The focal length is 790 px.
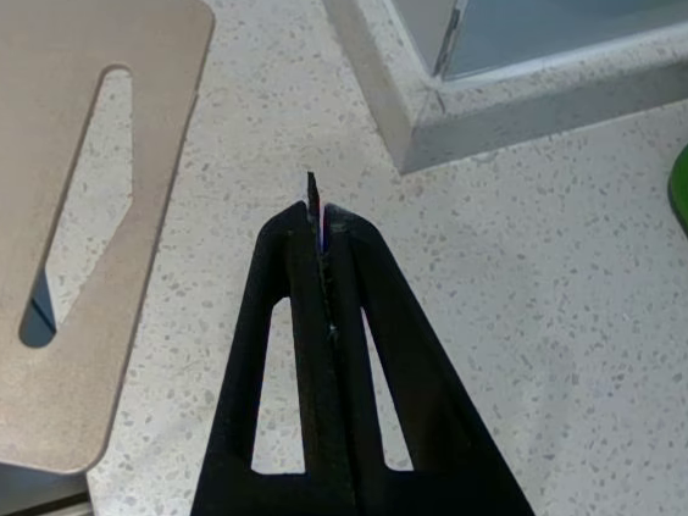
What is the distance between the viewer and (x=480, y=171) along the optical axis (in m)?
0.412

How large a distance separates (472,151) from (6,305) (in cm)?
24.3

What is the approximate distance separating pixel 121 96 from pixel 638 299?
0.279m

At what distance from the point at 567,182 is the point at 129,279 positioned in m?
0.225

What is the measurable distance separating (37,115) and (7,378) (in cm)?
14.5

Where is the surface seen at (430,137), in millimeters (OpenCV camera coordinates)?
(39, -58, 384)

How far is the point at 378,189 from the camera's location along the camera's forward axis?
0.403 meters

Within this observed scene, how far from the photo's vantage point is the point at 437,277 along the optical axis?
0.383 meters

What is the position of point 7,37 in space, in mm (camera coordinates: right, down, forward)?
(-188, -124, 417)

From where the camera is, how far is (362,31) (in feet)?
1.310

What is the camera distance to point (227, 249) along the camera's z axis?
380mm

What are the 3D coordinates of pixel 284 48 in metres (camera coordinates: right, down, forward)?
(-0.034, -0.117, 0.435)

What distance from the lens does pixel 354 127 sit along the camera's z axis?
417 mm

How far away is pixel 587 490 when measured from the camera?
34.1cm

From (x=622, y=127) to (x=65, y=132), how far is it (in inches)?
11.54

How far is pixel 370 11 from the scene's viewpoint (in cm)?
39.0

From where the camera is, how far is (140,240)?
14.86 inches

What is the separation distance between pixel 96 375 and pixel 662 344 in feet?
0.846
